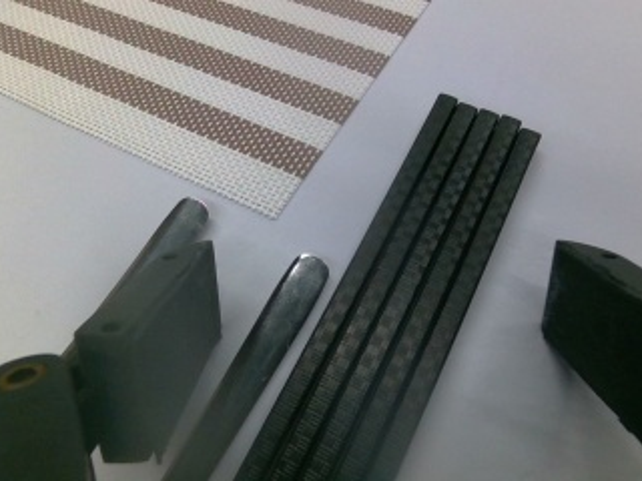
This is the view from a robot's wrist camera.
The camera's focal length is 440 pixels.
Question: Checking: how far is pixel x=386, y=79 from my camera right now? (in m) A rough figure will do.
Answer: approx. 0.14 metres

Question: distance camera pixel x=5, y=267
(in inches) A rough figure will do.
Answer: approx. 5 inches

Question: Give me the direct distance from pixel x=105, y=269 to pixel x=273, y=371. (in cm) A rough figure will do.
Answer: approx. 5 centimetres

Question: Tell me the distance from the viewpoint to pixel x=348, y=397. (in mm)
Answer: approx. 90 millimetres

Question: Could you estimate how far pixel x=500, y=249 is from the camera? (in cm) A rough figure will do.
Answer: approx. 11 centimetres

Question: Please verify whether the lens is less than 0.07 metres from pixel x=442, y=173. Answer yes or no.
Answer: no

